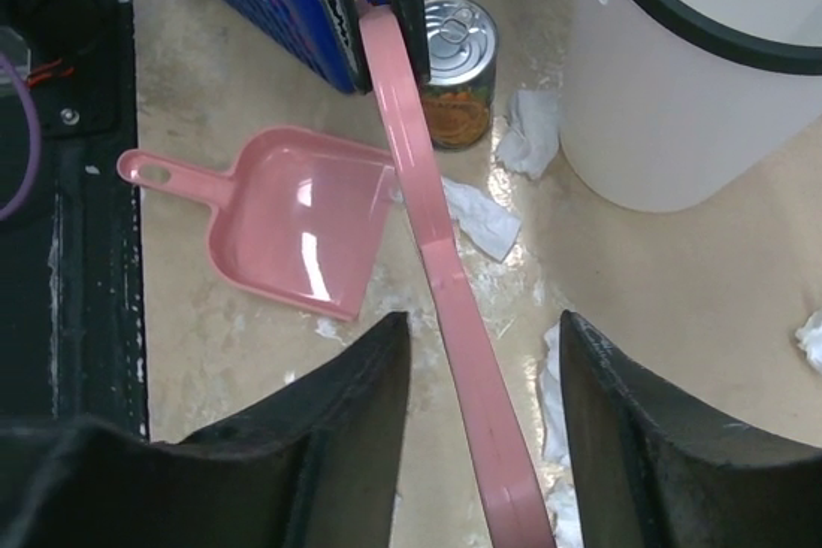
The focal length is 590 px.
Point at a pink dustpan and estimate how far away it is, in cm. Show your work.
Pixel: (301, 206)
Endpoints: (119, 165), (380, 240)
Span in pixels = sqrt((380 - 119)**2 + (240 - 165)**2) = 272 px
Actual span ~ 20.6 cm
Distance from the camera = focal length * actual span / span in pixels = 590 * 20.6 / 272 = 44.7 cm
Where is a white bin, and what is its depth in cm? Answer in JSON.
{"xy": [739, 6], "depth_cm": 41.8}
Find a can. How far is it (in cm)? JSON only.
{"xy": [464, 35], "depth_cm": 41.0}
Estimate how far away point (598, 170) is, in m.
0.455
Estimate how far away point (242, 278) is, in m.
0.467
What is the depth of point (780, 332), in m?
0.466
